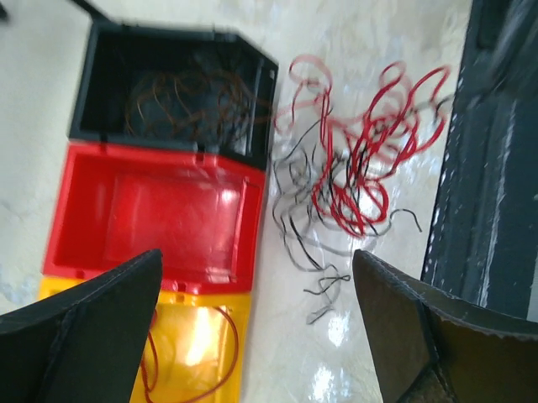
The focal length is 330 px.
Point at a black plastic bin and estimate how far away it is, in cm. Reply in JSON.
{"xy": [208, 79], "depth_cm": 37.1}
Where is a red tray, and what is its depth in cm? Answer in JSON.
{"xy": [129, 201], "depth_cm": 36.1}
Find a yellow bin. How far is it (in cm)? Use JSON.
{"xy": [198, 344], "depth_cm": 34.1}
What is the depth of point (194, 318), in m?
0.34
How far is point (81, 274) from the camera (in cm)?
27.9
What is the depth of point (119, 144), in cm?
29.1
